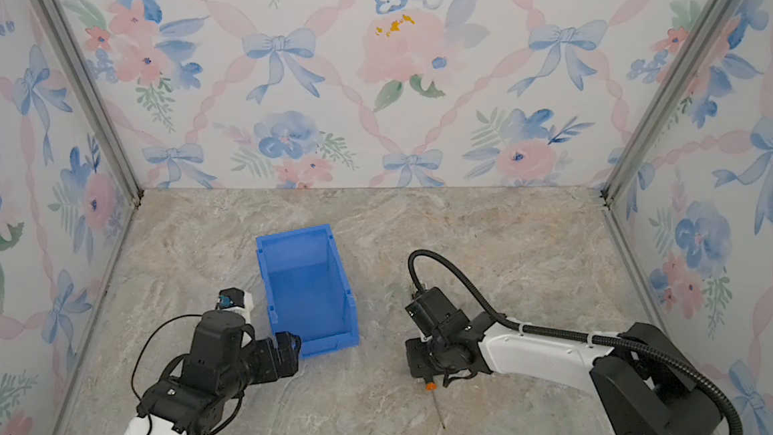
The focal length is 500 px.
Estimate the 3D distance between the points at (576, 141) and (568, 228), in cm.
19.9
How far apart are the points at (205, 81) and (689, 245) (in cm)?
103.3
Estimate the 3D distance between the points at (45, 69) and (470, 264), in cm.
91.5
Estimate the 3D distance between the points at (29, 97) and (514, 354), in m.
0.888
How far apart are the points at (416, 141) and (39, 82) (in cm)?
76.2
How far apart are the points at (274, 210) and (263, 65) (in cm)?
33.7
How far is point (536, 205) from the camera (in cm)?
120.6
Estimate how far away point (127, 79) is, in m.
1.024
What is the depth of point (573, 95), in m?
1.050
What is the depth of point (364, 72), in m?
1.014
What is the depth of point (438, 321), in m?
0.742
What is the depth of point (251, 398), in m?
0.907
